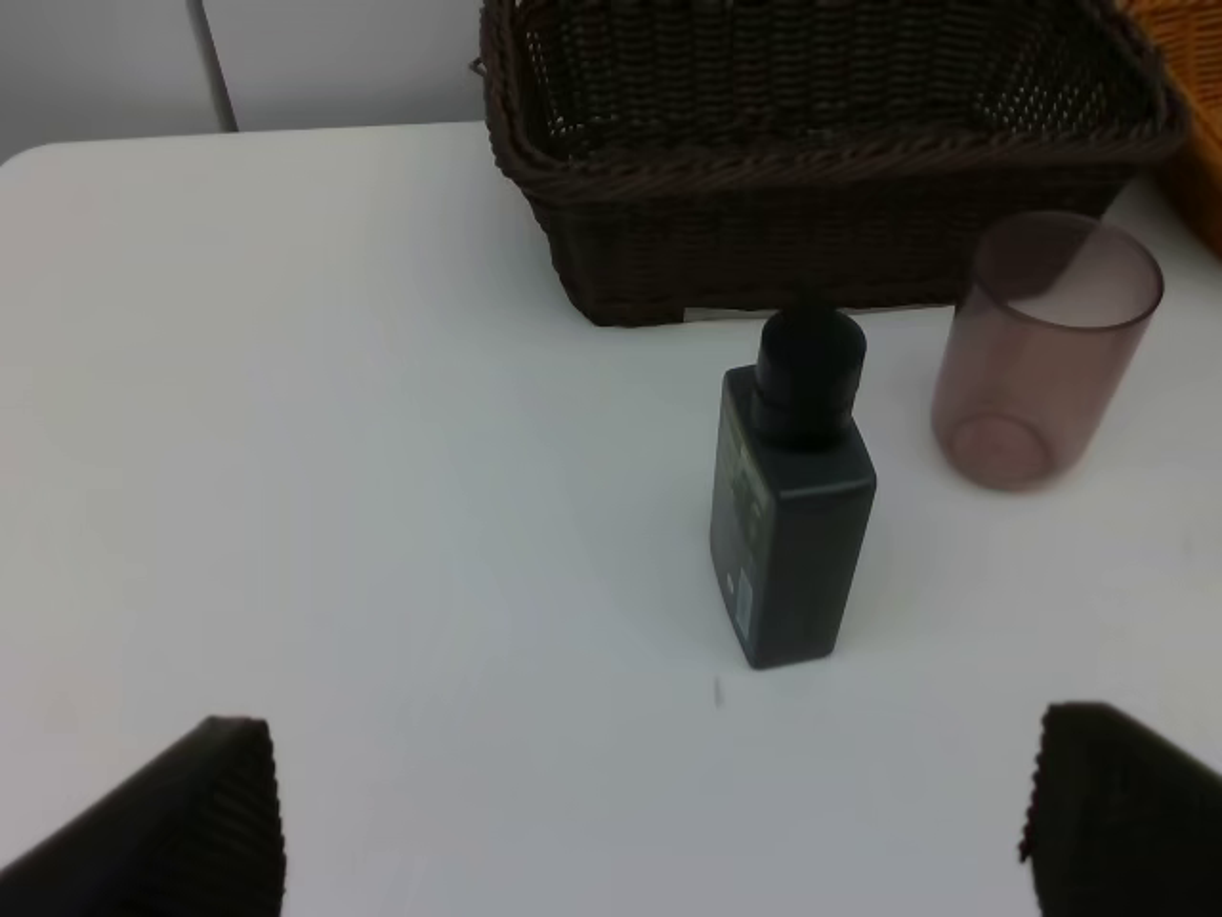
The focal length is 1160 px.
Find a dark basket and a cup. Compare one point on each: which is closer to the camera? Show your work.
Dark basket: pixel (823, 230), depth ≈ 50.3 cm
Cup: pixel (1043, 352), depth ≈ 42.1 cm
Depths: 42.1 < 50.3
Closer: cup
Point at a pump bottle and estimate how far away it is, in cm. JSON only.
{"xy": [791, 507], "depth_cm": 35.7}
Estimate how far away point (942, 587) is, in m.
0.46
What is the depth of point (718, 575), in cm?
45.2
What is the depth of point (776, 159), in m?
0.47
